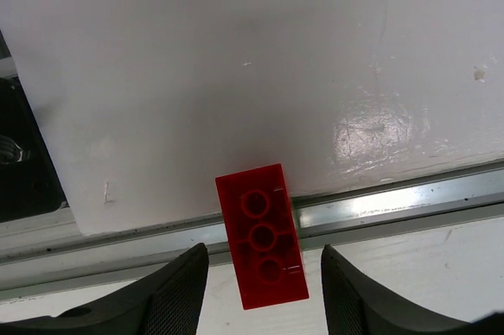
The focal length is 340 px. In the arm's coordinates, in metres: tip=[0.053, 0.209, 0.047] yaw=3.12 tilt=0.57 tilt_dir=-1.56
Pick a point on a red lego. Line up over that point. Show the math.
Red lego: pixel (260, 235)
Spot straight below the gripper: (263, 244)
Offset right in the image ≈ -0.001 m
Offset up in the image ≈ 0.004 m
Image right, in the arm's axes = (cos(yaw), sin(yaw)) = (cos(3.12), sin(3.12)) = (-1.000, 0.022)
Image up, in the arm's axes = (-sin(yaw), cos(yaw)) = (-0.022, -1.000)
Move = offset right · image right + offset up · image up = -0.001 · (-1.000, 0.022) + 0.004 · (-0.022, -1.000) = (0.001, -0.004) m
Target = tip + move = (0.053, 0.209) + (0.001, -0.004) = (0.054, 0.205) m
Distance to move = √(0.001² + (-0.004)²) = 0.004 m
Already lined up (within 0.02 m)? 0.004 < 0.02, so yes
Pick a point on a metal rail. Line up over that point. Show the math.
Metal rail: pixel (432, 204)
Spot straight below the gripper: (263, 244)
Offset right in the image ≈ 0.089 m
Offset up in the image ≈ 0.011 m
Image right, in the arm's axes = (cos(yaw), sin(yaw)) = (cos(3.12), sin(3.12)) = (-1.000, 0.022)
Image up, in the arm's axes = (-sin(yaw), cos(yaw)) = (-0.022, -1.000)
Move = offset right · image right + offset up · image up = 0.089 · (-1.000, 0.022) + 0.011 · (-0.022, -1.000) = (-0.089, -0.009) m
Target = tip + move = (0.053, 0.209) + (-0.089, -0.009) = (-0.036, 0.200) m
Distance to move = √((-0.089)² + (-0.009)²) = 0.089 m
Already lined up (within 0.02 m)? 0.089 ≥ 0.02, so no
